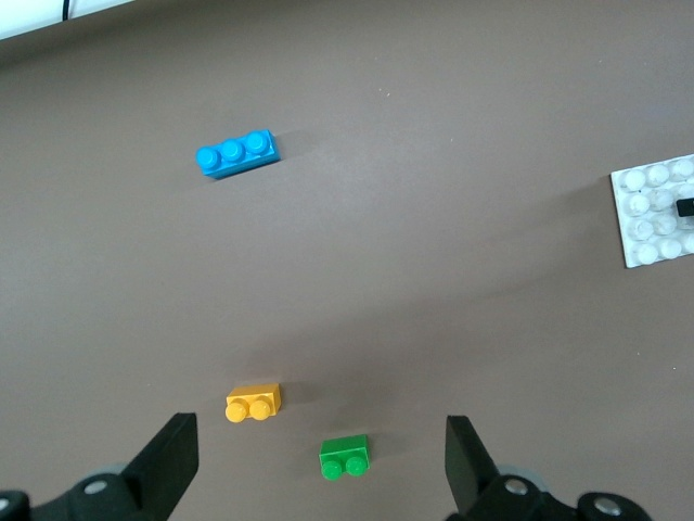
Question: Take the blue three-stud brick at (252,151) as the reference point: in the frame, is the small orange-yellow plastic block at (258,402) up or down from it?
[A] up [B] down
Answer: B

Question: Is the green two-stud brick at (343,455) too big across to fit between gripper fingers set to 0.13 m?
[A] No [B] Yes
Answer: A

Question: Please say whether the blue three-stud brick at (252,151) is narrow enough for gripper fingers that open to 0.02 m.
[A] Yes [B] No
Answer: B

